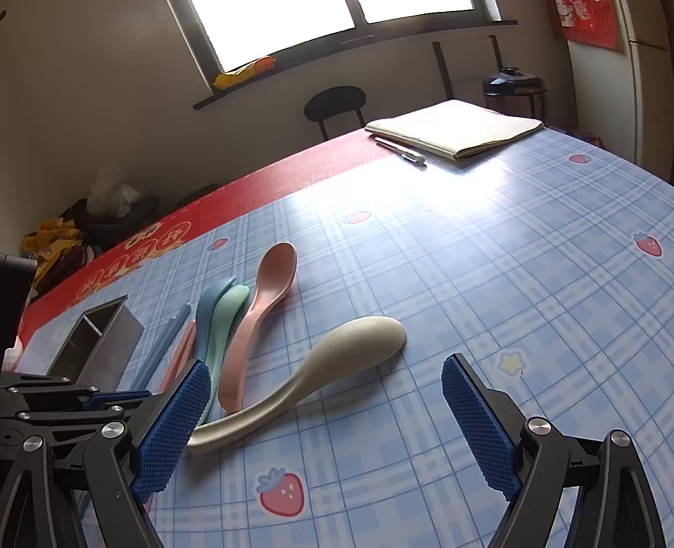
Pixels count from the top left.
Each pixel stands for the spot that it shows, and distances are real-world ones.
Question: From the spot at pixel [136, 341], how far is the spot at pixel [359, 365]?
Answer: 239 millimeters

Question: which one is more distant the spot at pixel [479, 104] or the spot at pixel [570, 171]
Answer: the spot at pixel [479, 104]

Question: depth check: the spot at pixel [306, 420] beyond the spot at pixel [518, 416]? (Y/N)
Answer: Y

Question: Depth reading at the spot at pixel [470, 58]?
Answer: 1149 millimeters

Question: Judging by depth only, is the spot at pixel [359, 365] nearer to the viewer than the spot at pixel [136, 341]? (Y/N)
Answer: Y

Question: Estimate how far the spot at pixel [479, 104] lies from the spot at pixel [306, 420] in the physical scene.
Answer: 1589 millimeters

